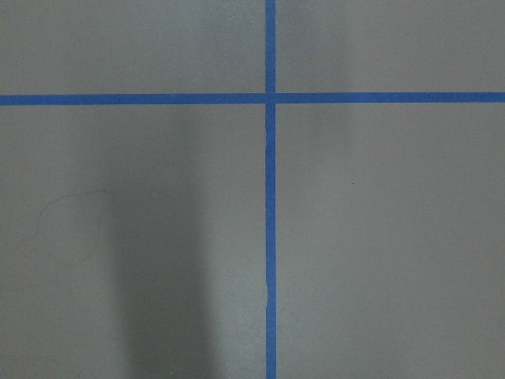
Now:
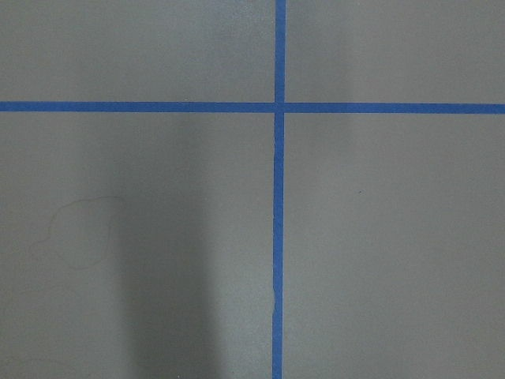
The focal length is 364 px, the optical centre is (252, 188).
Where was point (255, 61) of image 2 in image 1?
[245, 51]
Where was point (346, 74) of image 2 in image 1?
[338, 63]
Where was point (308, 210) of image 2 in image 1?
[301, 202]
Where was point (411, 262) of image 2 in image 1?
[406, 254]
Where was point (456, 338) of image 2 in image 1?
[452, 330]
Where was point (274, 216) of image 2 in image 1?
[267, 209]
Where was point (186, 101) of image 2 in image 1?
[175, 93]
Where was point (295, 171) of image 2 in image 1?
[287, 163]
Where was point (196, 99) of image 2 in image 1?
[185, 90]
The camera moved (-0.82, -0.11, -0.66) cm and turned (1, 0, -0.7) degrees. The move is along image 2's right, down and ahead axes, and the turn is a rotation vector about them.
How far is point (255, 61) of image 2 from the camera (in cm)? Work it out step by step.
In image 1: (245, 51)
Lens distortion: small
Without the rotation = (245, 51) rotated by (-1, 0, 0.7) degrees = (247, 58)
Disparity in x = 247 − 255 = -8 px, too small to triangulate
Estimated depth ≈ 36.3 cm
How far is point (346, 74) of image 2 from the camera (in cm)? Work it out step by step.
In image 1: (338, 63)
Lens distortion: small
Without the rotation = (338, 63) rotated by (-1, 0, 0.7) degrees = (339, 71)
Disparity in x = 339 − 346 = -7 px, too small to triangulate
Estimated depth ≈ 36.4 cm
